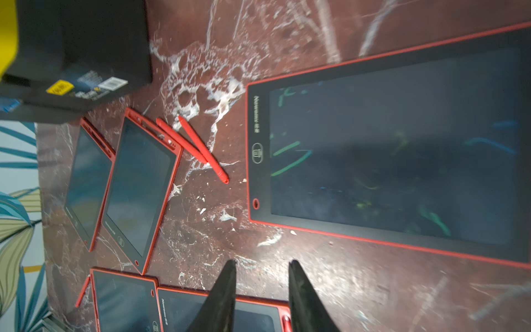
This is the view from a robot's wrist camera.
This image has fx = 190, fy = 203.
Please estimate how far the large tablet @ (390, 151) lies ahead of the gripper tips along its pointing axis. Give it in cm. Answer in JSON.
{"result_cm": 7.6}
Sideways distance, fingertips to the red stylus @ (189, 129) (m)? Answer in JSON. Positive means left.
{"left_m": 0.098}
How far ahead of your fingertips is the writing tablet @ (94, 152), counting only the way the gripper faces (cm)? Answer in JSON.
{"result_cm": 26.9}
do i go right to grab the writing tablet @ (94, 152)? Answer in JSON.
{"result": false}
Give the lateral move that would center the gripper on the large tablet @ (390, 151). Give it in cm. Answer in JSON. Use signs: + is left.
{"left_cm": -10.2}
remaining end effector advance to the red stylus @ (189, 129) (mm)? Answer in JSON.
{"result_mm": 177}
